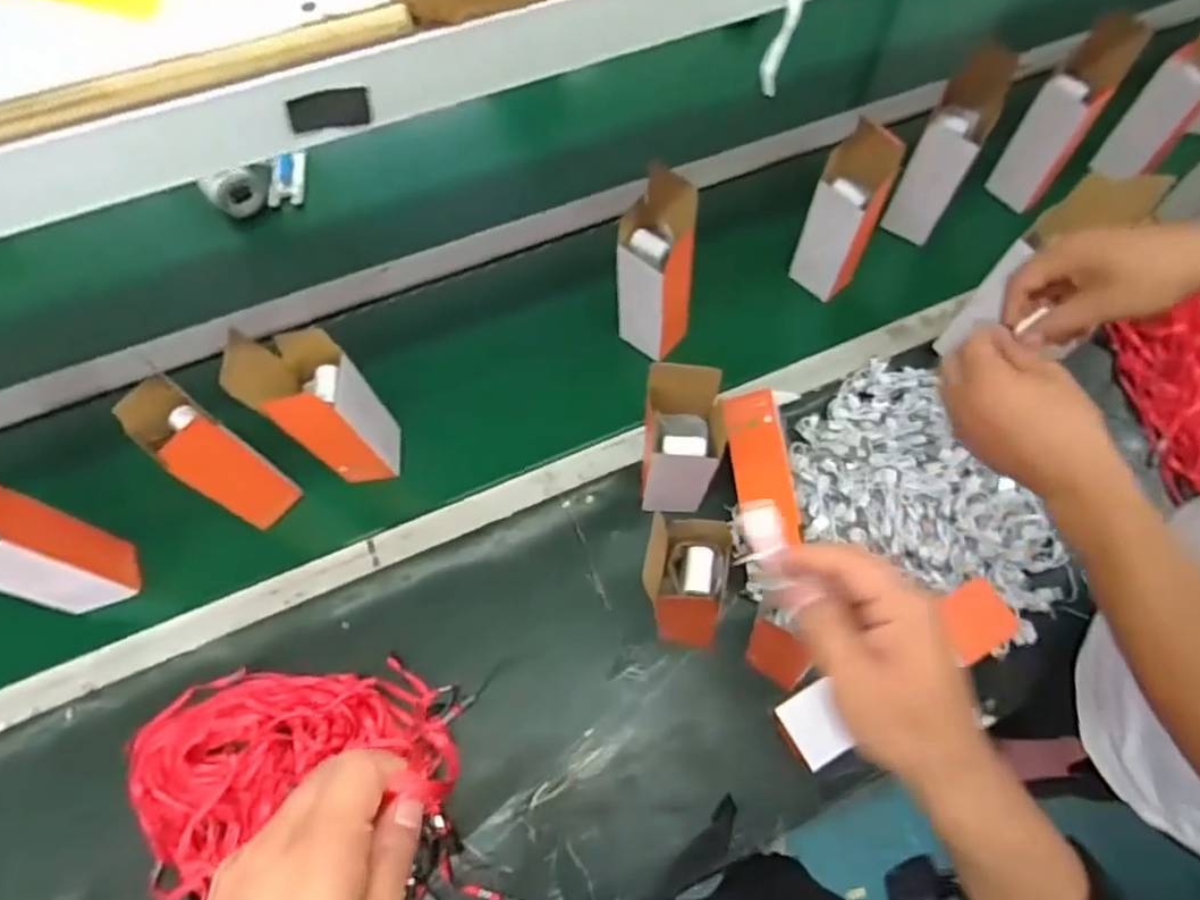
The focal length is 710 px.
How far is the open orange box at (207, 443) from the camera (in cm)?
69.9
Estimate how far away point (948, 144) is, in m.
0.851
